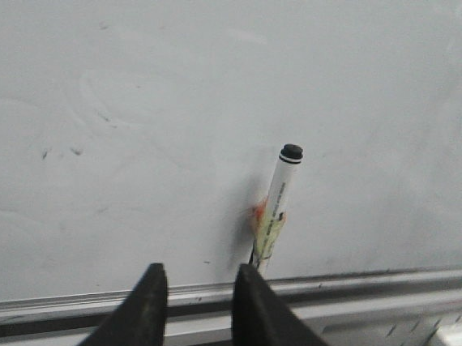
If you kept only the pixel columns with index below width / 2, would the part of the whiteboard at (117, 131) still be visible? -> Yes
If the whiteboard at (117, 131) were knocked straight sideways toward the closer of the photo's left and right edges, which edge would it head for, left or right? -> Left
